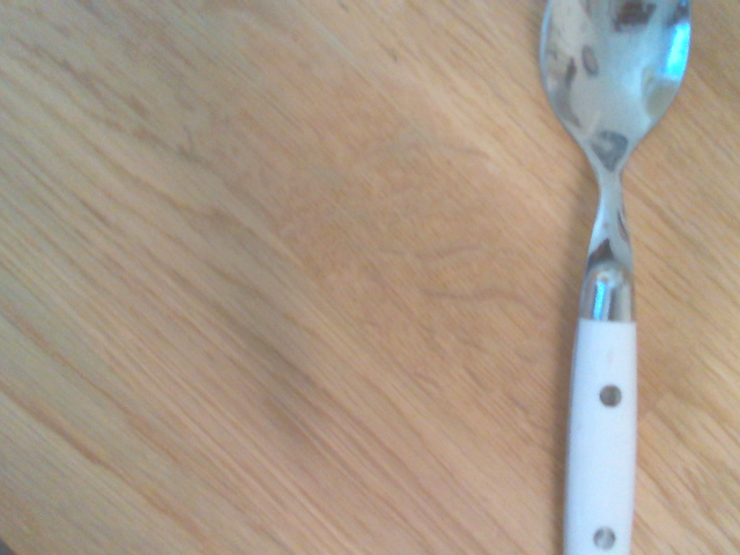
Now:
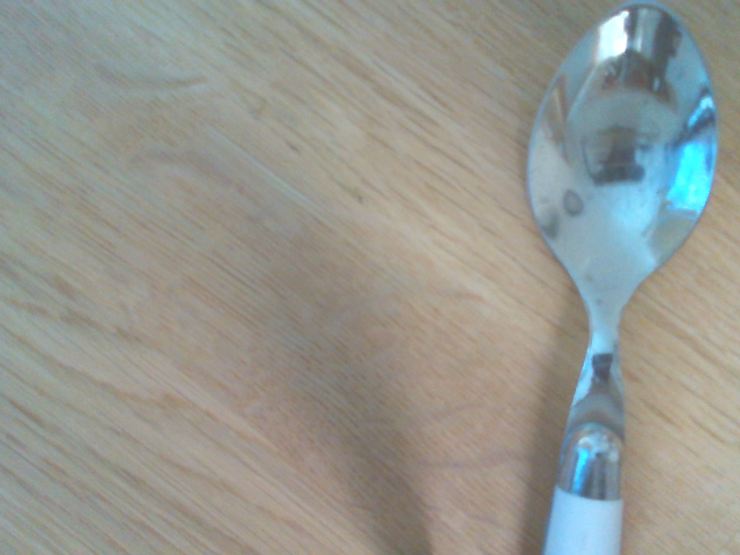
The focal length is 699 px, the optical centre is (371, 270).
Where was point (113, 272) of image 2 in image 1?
[180, 99]
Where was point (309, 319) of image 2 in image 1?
[341, 158]
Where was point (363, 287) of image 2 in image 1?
[390, 136]
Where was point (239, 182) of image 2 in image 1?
[295, 32]
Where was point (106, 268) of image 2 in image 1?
[175, 95]
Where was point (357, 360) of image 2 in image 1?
[379, 197]
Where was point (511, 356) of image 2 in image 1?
[508, 208]
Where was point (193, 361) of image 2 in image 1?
[240, 183]
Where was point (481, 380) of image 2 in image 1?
[480, 226]
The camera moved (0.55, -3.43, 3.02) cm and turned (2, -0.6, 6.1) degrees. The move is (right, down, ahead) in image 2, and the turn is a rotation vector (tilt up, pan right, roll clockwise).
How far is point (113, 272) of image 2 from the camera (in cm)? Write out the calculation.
Match in image 1: (180, 99)
Lens distortion: small
With the camera's turn undone = (180, 99) rotated by (-2, 0.6, -6.1) degrees = (174, 146)
Parallax in y = 146 - 272 = -126 px
Pixels from centre = 146 - 270 = -124 px
Depth = (focal length * move down - pixels from centre * move ahead) / parallax = (699 * (-3.43) - (-124) * 3.02) / (-126) = (-2397.57 - (-374.48)) / (-126) = -2023.09 / (-126) = 16.1 cm
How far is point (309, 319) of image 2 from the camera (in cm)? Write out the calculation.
Match in image 1: (341, 158)
Lens distortion: small
With the camera's turn undone = (341, 158) rotated by (-2, 0.6, -6.1) degrees = (338, 186)
Parallax in y = 186 - 319 = -133 px
Pixels from centre = 186 - 270 = -84 px
Depth = (focal length * move down - pixels from centre * move ahead) / parallax = (699 * (-3.43) - (-84) * 3.02) / (-133) = (-2397.57 - (-253.68)) / (-133) = -2143.89 / (-133) = 16.1 cm
